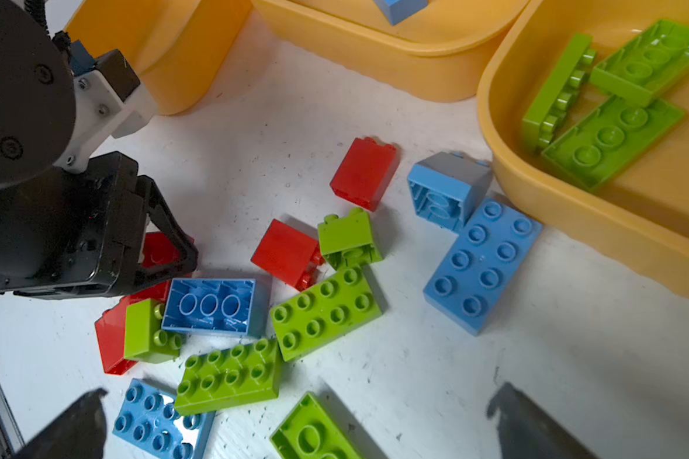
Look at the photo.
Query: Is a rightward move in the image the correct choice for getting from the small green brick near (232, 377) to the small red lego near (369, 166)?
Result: yes
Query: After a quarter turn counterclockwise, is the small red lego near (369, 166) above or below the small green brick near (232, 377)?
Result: above
